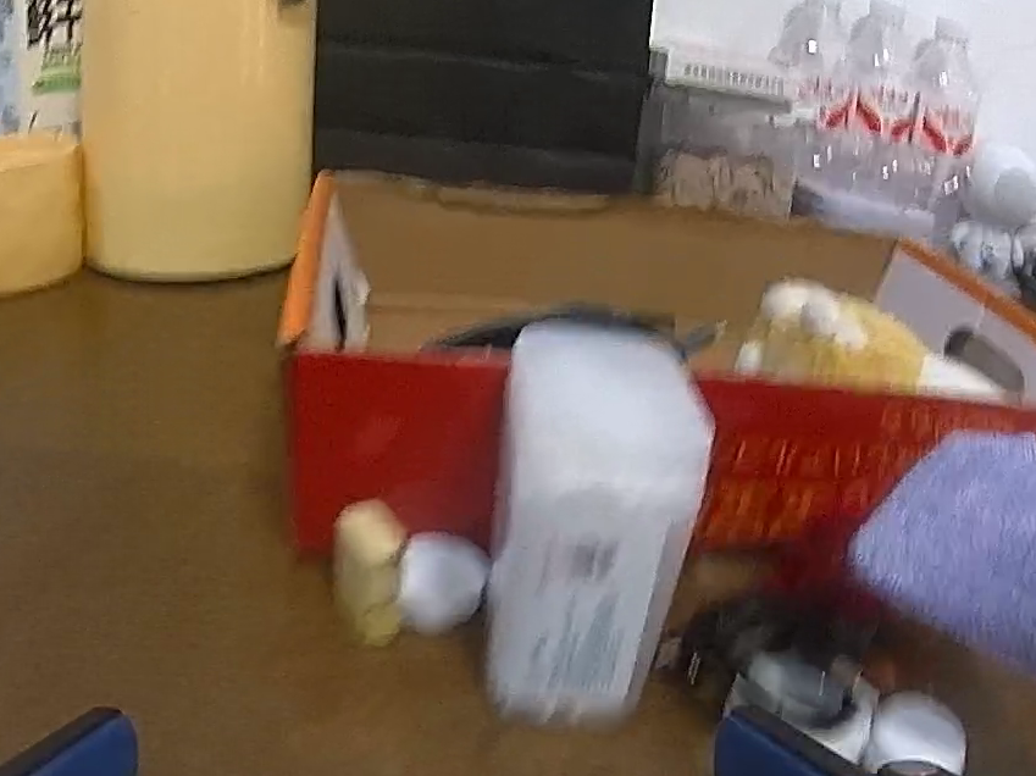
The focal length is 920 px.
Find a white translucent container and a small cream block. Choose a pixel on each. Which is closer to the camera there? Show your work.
White translucent container: at (593, 531), depth: about 19.1 cm
Small cream block: at (370, 574), depth: about 23.7 cm
Compare the depths: 19.1 < 23.7
Closer to the camera: white translucent container
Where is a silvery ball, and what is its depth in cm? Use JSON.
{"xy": [443, 582], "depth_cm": 25.9}
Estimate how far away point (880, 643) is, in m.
0.259
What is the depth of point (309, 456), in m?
0.259
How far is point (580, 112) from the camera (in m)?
0.587
